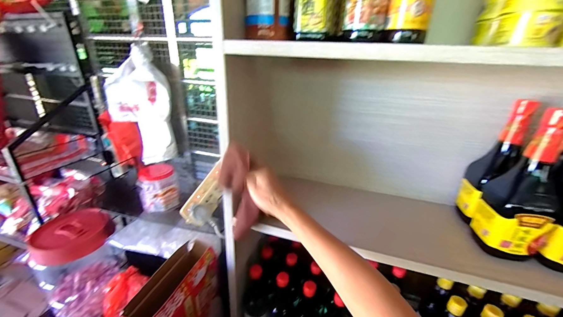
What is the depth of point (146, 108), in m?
0.721
